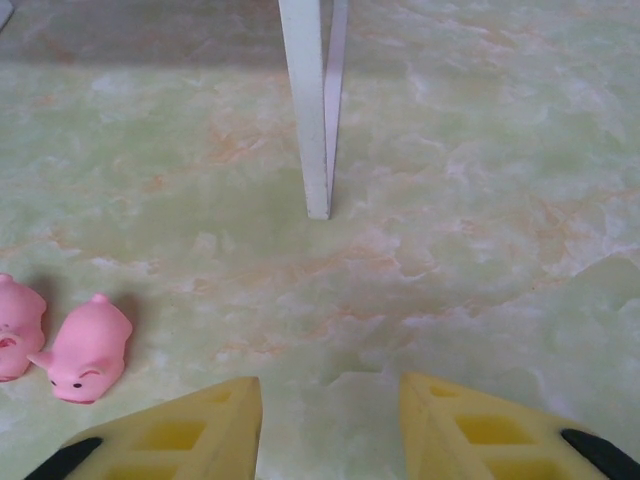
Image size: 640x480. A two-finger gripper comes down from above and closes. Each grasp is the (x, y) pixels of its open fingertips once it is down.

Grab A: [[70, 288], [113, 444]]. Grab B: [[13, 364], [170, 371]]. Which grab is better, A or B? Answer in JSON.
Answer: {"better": "A", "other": "blocked"}

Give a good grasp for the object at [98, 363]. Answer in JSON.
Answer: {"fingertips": [[68, 447], [117, 271]]}

